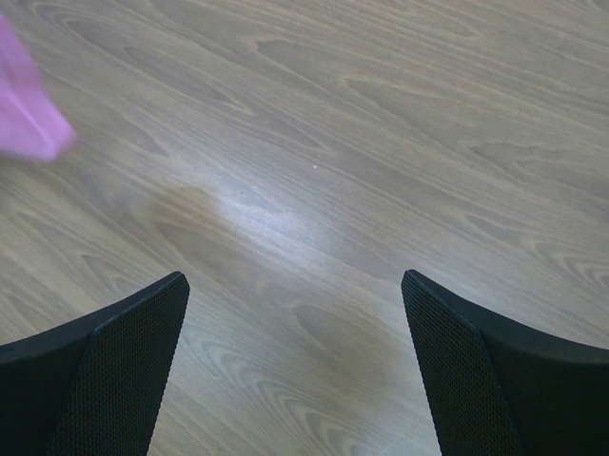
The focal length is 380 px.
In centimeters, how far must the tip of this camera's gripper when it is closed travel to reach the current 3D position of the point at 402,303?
18.8

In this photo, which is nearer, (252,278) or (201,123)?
(252,278)

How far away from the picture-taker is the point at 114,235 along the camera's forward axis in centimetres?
37.2

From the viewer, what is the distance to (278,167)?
358 millimetres

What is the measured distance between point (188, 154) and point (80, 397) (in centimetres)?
32.6

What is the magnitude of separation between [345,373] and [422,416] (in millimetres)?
66

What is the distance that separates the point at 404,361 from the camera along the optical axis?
11.86 inches

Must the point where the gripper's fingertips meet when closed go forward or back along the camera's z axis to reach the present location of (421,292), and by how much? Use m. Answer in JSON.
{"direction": "back", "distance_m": 0.022}

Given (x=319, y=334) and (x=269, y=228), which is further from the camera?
(x=269, y=228)

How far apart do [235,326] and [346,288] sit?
103 millimetres

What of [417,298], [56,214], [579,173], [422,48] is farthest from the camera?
[56,214]

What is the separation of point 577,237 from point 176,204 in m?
0.354

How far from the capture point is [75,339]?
8.2 cm

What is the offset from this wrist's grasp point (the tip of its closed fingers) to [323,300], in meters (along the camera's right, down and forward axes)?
(0.019, 0.041, 0.173)

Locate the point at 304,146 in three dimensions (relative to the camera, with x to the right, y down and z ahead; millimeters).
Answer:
(-1, -80, 358)

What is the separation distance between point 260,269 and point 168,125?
184 mm

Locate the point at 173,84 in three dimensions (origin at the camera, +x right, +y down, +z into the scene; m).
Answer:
(-0.143, -0.158, 0.401)

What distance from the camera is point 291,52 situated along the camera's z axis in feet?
1.264

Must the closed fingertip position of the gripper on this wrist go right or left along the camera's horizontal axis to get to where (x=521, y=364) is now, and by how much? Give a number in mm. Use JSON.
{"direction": "right", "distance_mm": 44}

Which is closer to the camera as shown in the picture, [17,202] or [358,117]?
[358,117]

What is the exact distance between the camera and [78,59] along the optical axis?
1.418 ft

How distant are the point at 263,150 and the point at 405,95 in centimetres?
14.5

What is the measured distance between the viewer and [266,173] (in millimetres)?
359

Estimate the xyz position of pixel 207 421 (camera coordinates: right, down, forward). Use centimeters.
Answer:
(-8.4, 16.2, 31.6)

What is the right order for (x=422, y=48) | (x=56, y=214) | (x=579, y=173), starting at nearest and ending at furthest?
(x=579, y=173) → (x=422, y=48) → (x=56, y=214)

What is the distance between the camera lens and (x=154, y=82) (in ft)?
1.332

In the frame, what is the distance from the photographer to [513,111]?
33.3cm
